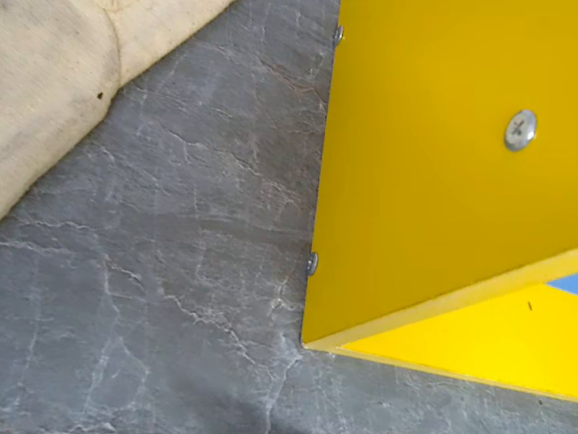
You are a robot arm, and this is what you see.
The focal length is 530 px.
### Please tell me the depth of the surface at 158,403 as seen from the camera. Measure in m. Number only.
0.215

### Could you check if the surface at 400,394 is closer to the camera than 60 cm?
Yep

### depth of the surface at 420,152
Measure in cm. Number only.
18.6

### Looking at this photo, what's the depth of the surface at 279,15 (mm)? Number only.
298

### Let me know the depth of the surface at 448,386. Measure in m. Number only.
0.269

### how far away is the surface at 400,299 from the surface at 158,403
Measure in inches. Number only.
4.2

